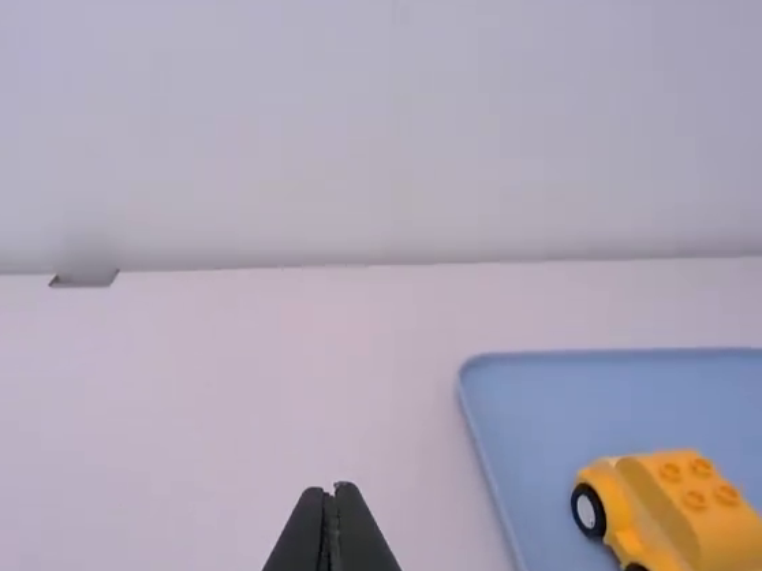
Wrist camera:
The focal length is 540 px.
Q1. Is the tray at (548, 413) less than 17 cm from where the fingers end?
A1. No.

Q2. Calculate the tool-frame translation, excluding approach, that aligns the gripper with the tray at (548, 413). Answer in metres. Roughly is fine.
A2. Right: 0.16 m; down: 0.15 m.

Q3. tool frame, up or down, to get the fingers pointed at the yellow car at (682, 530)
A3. Down.

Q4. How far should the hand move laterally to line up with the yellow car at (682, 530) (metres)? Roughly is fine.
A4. Right: 0.15 m.

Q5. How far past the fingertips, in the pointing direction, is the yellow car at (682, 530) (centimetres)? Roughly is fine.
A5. ~10 cm.

